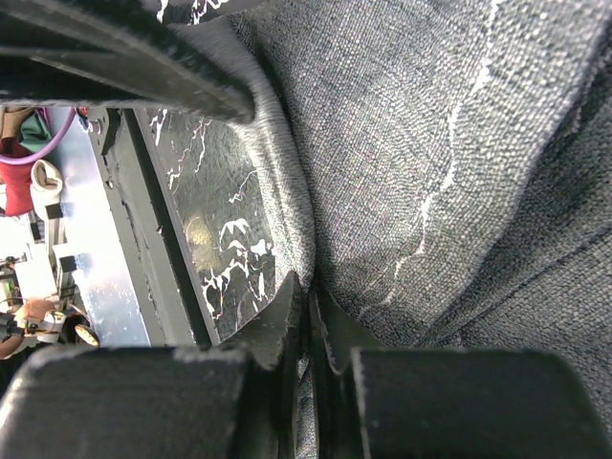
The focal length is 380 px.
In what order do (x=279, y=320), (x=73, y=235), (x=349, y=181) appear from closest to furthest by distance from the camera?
(x=279, y=320) → (x=349, y=181) → (x=73, y=235)

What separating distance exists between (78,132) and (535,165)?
51.3 cm

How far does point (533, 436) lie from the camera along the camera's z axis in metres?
0.030

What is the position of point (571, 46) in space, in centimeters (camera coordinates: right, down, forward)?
(4.9, -3.5, 7.0)

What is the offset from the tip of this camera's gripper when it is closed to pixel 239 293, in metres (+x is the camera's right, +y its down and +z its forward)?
(-0.039, 0.015, 0.066)

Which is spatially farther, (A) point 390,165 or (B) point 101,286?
(B) point 101,286

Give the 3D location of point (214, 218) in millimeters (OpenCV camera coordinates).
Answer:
(-56, -9, 221)

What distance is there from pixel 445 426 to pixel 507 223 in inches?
2.67

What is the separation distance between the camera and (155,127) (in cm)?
26.5

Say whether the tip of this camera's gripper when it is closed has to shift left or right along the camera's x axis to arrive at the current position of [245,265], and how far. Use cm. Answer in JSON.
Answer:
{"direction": "left", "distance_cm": 3.3}

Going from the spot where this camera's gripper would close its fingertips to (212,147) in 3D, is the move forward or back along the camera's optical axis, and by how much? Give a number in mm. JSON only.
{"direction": "forward", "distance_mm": 56}

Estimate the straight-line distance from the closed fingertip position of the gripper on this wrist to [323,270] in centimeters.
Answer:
2.0

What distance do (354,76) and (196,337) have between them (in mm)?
234

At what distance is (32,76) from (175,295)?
0.700ft

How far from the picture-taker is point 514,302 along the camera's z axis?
0.094 meters

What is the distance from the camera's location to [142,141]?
293 millimetres

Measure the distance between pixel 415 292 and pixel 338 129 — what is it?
5.5cm

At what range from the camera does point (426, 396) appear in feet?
0.105

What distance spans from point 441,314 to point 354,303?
0.031 meters

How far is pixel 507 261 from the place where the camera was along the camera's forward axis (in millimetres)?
92

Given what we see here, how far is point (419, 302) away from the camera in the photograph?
106 mm

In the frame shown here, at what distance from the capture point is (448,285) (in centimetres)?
9.8

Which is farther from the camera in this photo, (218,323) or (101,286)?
(101,286)

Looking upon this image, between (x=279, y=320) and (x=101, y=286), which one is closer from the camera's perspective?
(x=279, y=320)

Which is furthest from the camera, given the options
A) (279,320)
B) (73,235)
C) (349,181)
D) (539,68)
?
(73,235)

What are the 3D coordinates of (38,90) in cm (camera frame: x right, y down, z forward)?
(-7.9, -4.2, 10.8)

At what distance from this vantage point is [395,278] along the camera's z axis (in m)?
0.110
